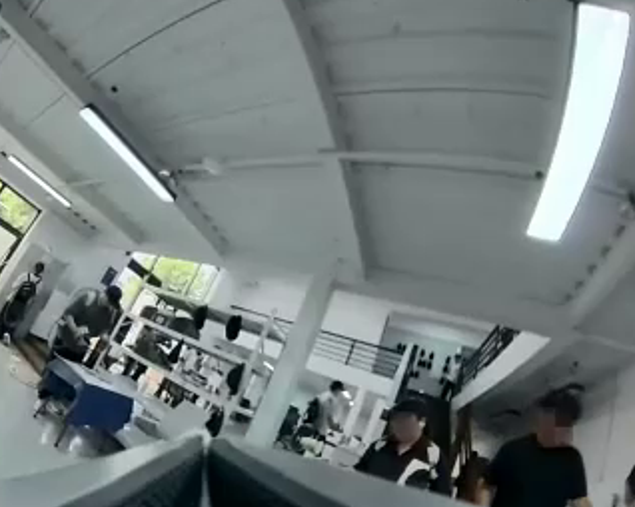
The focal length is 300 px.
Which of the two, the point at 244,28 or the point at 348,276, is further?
the point at 348,276

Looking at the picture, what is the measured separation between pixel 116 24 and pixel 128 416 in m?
3.246

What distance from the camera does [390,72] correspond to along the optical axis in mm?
1628

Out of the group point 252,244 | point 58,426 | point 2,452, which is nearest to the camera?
point 2,452

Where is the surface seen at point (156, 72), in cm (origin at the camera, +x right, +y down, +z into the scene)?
(-109.0, -140.8, 188.6)

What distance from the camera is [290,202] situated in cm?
289.8

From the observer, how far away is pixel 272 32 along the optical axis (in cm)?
155.3

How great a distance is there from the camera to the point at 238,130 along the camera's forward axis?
228.9cm

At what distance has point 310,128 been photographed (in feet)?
6.941

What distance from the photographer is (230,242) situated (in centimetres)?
403.8

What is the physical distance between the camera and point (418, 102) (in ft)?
5.719

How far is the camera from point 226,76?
6.115 feet

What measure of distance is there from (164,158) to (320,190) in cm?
163.4

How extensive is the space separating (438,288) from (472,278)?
34.1 cm

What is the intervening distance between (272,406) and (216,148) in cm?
246.3

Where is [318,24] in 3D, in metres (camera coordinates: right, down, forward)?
(0.080, -1.211, 1.476)

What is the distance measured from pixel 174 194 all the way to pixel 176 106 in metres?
0.865

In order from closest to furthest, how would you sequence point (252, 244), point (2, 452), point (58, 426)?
point (2, 452)
point (58, 426)
point (252, 244)

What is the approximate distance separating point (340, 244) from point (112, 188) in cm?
317.6

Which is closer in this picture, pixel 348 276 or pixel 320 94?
pixel 320 94

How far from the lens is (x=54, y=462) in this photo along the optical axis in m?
1.340

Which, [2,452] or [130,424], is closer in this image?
[2,452]

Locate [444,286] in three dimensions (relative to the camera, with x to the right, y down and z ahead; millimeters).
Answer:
(1288, 307, 3122)
